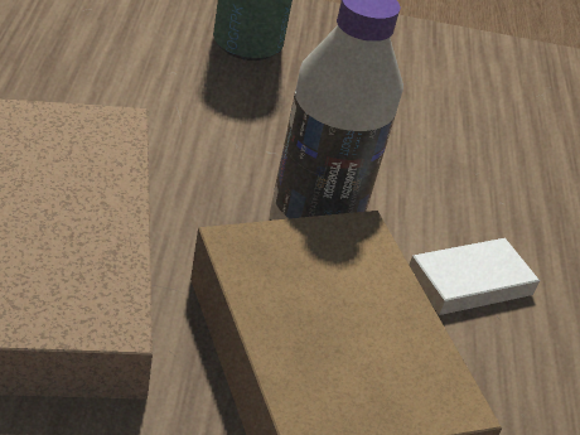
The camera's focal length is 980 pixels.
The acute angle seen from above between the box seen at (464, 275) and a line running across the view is 24 deg.
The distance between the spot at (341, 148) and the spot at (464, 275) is 11 cm.
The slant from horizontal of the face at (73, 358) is 89 deg.
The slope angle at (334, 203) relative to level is 90 deg.
